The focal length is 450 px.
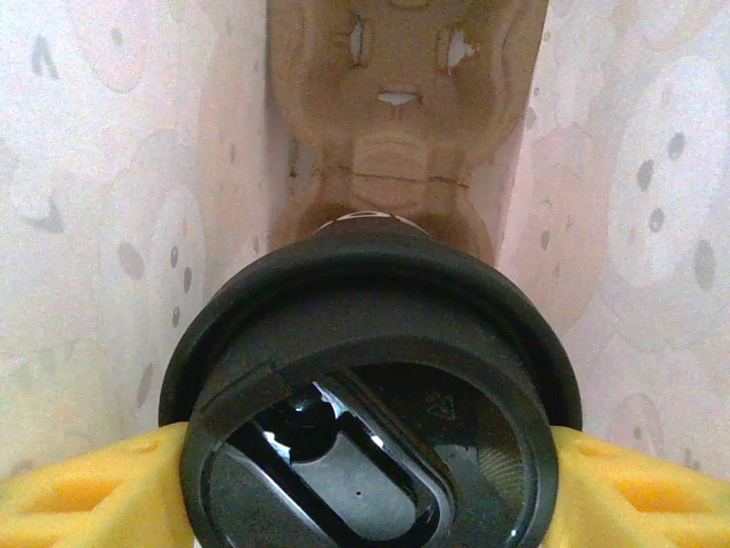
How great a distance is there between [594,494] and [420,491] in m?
0.028

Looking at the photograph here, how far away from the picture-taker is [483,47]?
0.181m

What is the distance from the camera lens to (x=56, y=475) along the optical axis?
7.0 cm

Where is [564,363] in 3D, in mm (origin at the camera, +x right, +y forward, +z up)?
(38, 86, -16)

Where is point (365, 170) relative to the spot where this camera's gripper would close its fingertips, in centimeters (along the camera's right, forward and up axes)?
(0.0, 10.6, 8.3)

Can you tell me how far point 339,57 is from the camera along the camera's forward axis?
0.188 m

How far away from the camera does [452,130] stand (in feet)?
0.643

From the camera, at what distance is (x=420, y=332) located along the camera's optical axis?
6.9 centimetres

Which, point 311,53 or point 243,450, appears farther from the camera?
point 311,53

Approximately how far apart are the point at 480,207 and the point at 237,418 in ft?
0.560

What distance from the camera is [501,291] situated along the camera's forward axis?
8.0 cm

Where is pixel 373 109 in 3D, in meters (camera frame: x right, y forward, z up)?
(0.004, 0.197, 0.074)

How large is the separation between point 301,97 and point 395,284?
135 mm

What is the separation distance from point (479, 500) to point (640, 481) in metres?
0.026

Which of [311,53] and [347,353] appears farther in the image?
[311,53]

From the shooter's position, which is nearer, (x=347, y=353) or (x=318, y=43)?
(x=347, y=353)

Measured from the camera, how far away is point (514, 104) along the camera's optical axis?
0.602 feet

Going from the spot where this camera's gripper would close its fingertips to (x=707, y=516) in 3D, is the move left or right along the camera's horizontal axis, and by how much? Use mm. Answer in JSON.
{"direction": "right", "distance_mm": 45}

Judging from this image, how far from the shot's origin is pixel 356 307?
7.4 centimetres

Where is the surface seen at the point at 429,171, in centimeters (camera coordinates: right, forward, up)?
(2.9, 19.9, 4.7)

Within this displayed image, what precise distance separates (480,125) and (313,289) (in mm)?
142

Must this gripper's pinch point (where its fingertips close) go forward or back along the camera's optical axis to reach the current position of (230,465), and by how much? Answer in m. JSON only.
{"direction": "back", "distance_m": 0.018}

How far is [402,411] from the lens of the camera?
7.6 centimetres

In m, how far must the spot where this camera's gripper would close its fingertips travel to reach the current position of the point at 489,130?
0.148

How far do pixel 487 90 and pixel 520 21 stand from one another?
0.027 metres
